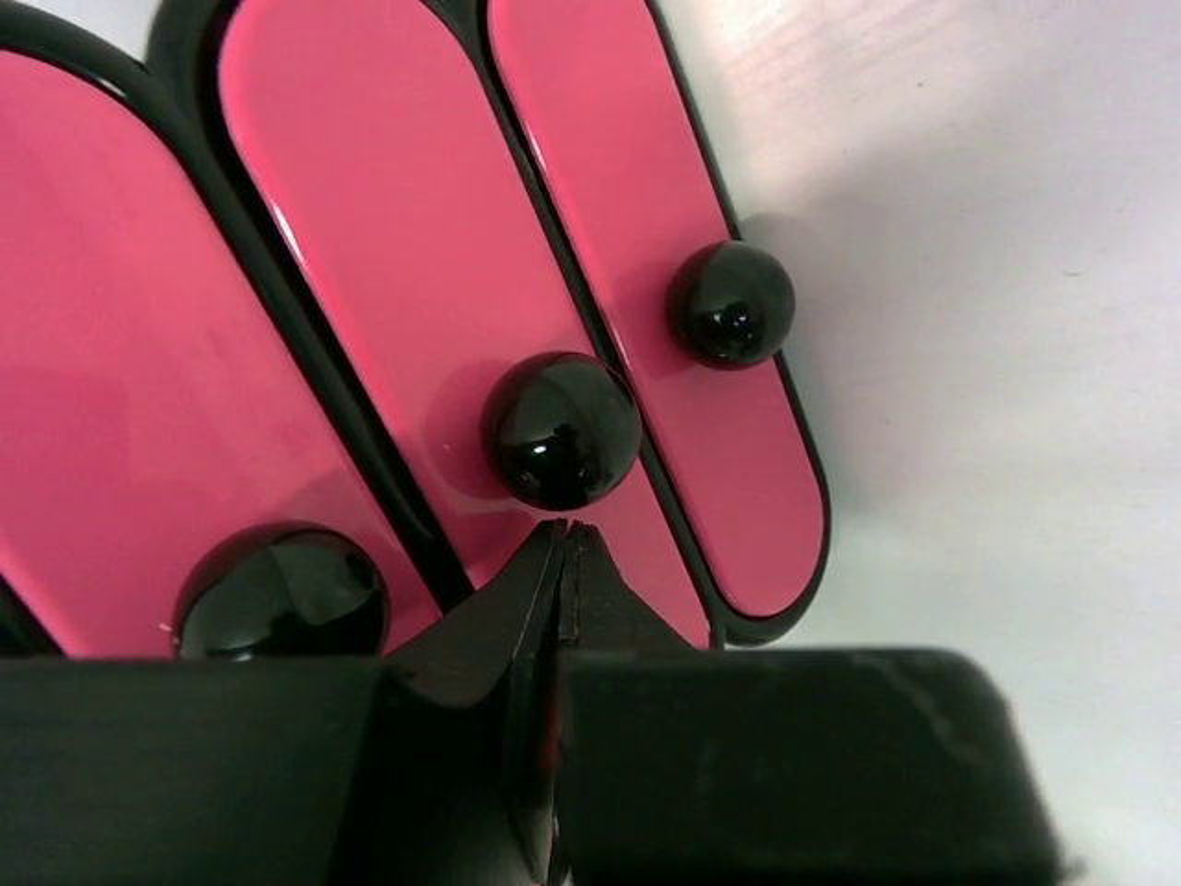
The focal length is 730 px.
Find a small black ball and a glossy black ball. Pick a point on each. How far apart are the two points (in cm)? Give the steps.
Small black ball: pixel (305, 591), depth ≈ 10.5 cm
Glossy black ball: pixel (563, 429), depth ≈ 13.0 cm
Offset across the image ≈ 4.4 cm
Depth offset = 13.0 − 10.5 = 2.5 cm
Total distance = √(offset across the image² + depth offset²) = √(4.4² + 2.5²) = 5.1 cm
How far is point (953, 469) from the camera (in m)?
0.192
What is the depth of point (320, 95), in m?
0.124
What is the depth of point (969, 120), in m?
0.147
